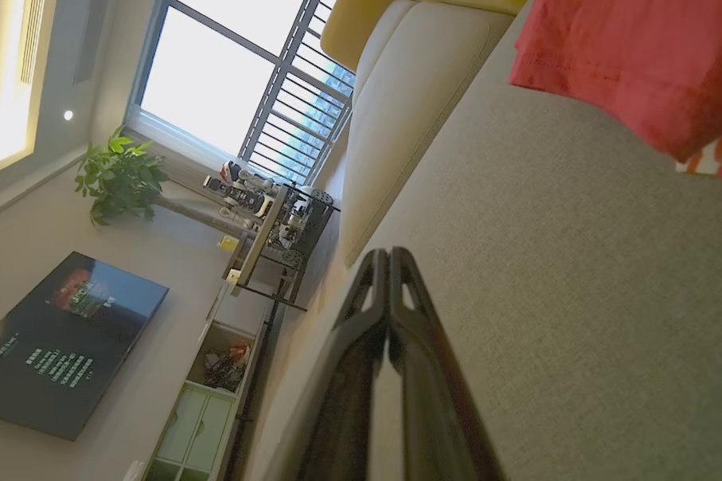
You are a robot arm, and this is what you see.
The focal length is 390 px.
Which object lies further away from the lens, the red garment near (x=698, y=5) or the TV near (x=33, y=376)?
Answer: The TV.
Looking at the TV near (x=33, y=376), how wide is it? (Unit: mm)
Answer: 758 mm.
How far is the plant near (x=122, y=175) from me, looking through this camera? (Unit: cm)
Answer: 325.7 cm.
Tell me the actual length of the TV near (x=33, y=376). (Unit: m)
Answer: 1.190 m.
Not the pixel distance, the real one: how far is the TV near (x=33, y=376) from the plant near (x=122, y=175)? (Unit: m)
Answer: 1.711 m.
